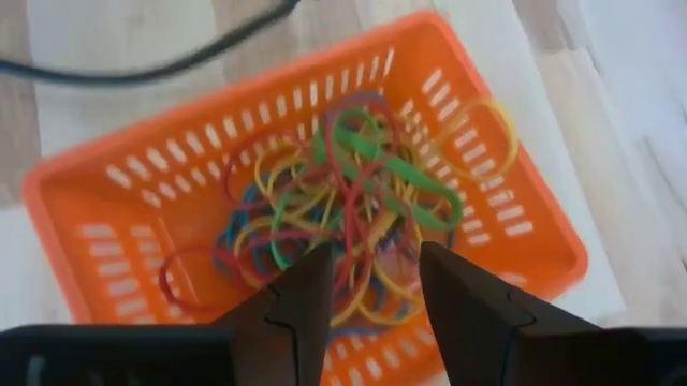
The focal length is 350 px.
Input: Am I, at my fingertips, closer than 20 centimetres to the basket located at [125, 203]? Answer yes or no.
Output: Yes
